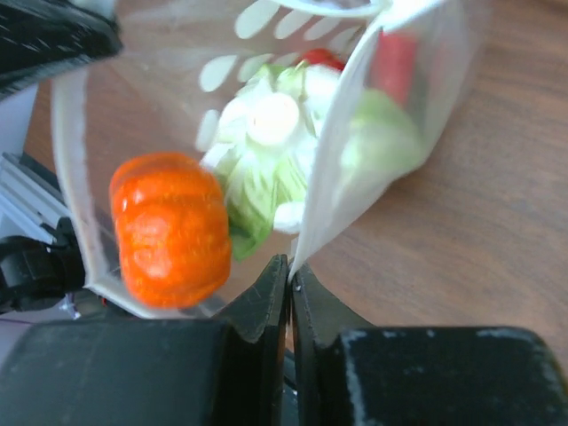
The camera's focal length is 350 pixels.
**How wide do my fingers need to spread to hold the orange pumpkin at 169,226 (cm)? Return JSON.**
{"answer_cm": 5.0}

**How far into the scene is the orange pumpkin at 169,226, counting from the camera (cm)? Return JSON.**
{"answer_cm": 14.9}

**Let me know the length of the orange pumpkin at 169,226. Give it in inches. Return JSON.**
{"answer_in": 2.9}

